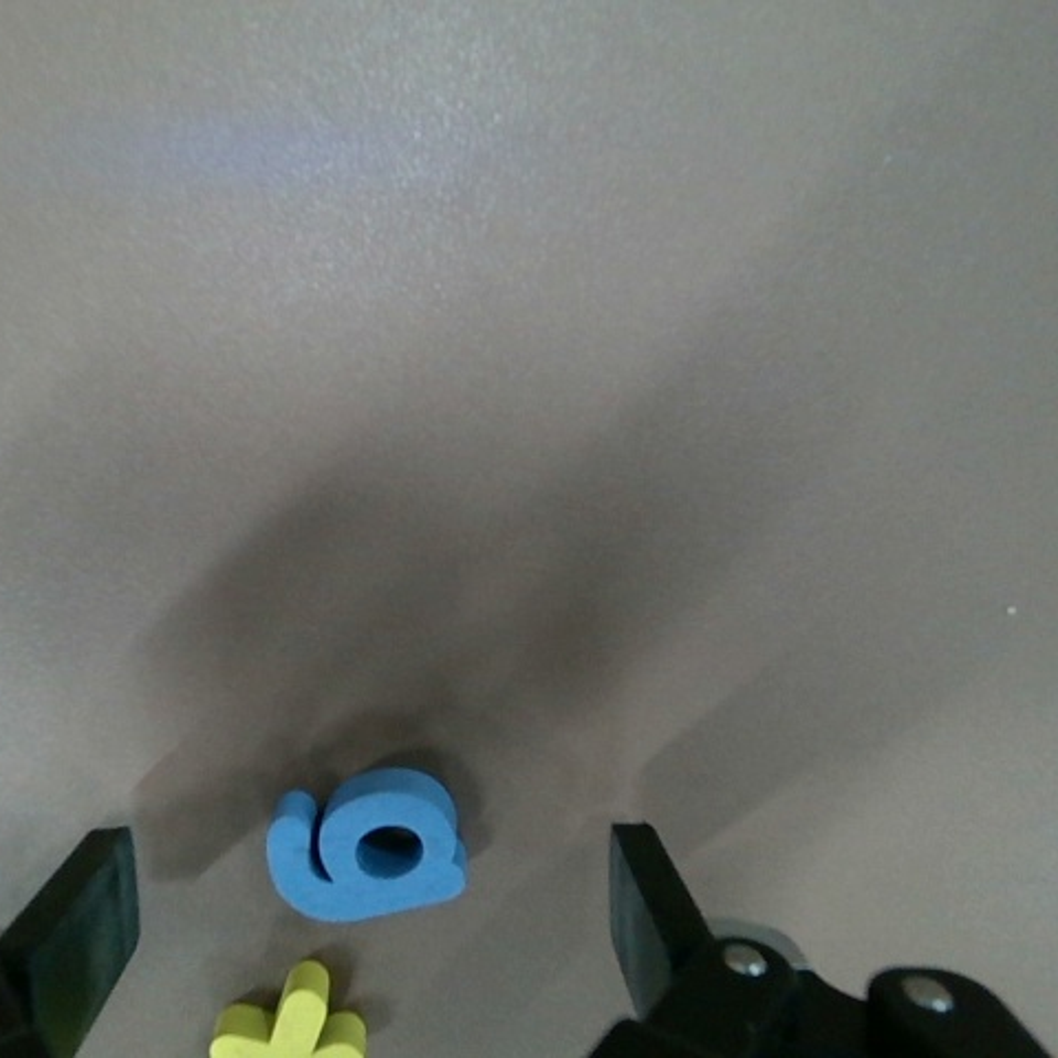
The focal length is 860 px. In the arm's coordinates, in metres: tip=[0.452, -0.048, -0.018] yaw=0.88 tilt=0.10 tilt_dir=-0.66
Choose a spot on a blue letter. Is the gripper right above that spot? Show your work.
Blue letter: pixel (371, 843)
Where the gripper would land: (374, 843)
Offset right in the picture ~ 0.000 m
Offset up in the picture ~ 0.008 m
Picture right, in the arm's axes = (cos(yaw), sin(yaw)) = (cos(0.88), sin(0.88)) = (0.637, 0.771)
Picture up, in the arm's axes = (-sin(yaw), cos(yaw)) = (-0.771, 0.637)
Move = offset right * picture right + offset up * picture up = 0.000 * (0.637, 0.771) + 0.008 * (-0.771, 0.637) = (-0.006, 0.005) m
Goal = tip + move = (0.452, -0.048) + (-0.006, 0.005) = (0.446, -0.043) m
Distance to move = sqrt((-0.006)**2 + 0.005**2) = 0.008 m
Lined up (within 0.02 m)? 0.008 < 0.02, so yes
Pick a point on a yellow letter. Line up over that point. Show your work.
Yellow letter: pixel (289, 1023)
Where the gripper would land: (374, 843)
Offset right in the picture ~ -0.015 m
Offset up in the picture ~ -0.027 m
Picture right, in the arm's axes = (cos(yaw), sin(yaw)) = (cos(0.88), sin(0.88)) = (0.637, 0.771)
Picture up, in the arm's axes = (-sin(yaw), cos(yaw)) = (-0.771, 0.637)
Move = offset right * picture right + offset up * picture up = -0.015 * (0.637, 0.771) + (-0.027) * (-0.771, 0.637) = (0.011, -0.029) m
Goal = tip + move = (0.452, -0.048) + (0.011, -0.029) = (0.463, -0.077) m
Distance to move = sqrt(0.011**2 + (-0.029)**2) = 0.031 m
Lined up before moving (within 0.02 m)? 0.031 >= 0.02, so no
